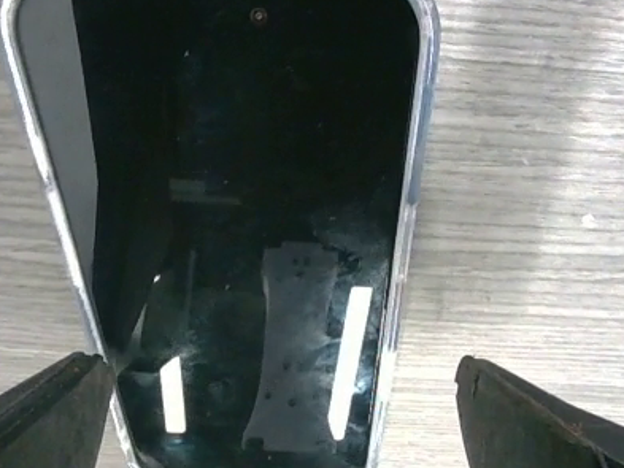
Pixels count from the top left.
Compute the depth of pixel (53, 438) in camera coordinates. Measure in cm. 11.0 cm
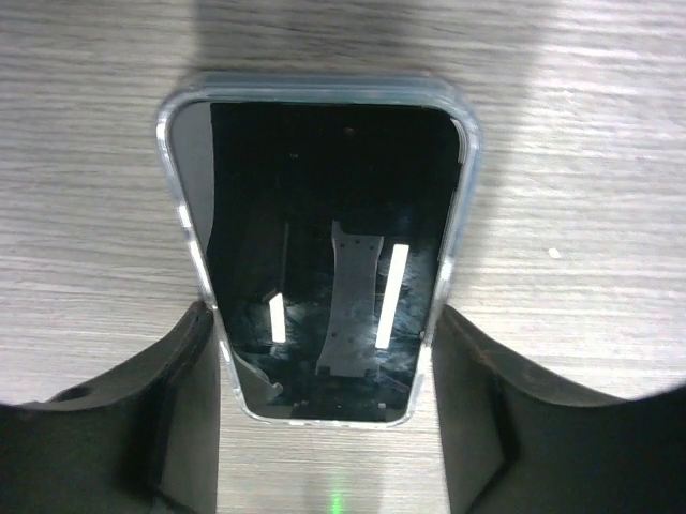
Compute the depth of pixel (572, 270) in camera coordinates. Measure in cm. 13.6 cm
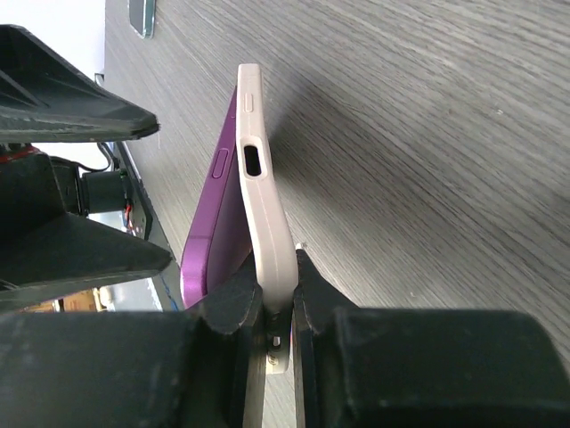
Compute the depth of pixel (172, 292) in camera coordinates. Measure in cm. 43.6 cm
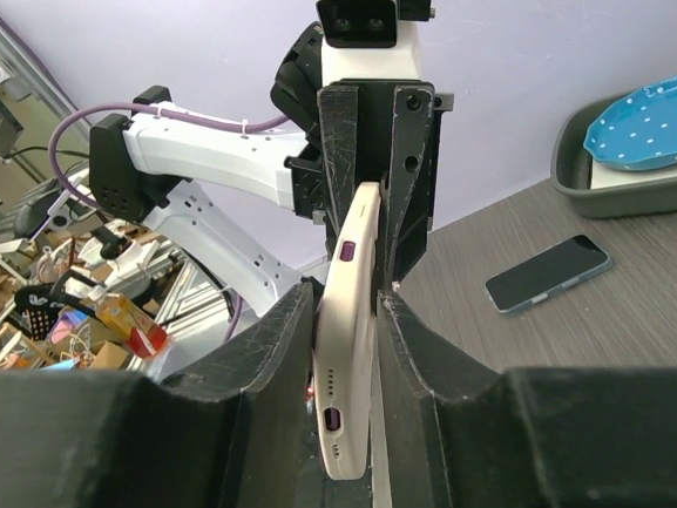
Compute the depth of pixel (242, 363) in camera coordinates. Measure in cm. 8.4 cm
